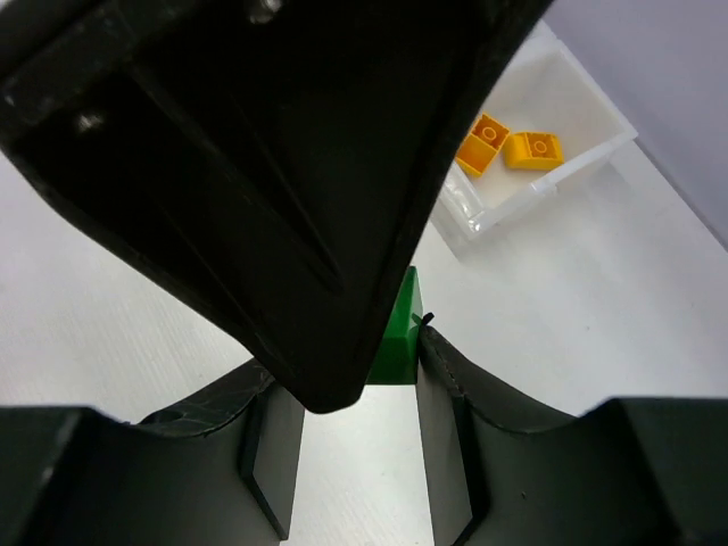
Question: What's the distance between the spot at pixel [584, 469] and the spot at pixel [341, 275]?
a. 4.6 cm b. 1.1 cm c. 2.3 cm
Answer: a

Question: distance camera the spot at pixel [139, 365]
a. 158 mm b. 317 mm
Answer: b

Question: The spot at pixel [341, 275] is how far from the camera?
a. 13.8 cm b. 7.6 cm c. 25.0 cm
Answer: b

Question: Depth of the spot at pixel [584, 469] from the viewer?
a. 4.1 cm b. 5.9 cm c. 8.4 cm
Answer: a

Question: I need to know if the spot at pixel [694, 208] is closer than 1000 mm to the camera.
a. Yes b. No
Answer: a

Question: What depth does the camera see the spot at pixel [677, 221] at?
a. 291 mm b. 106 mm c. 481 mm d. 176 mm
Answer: c

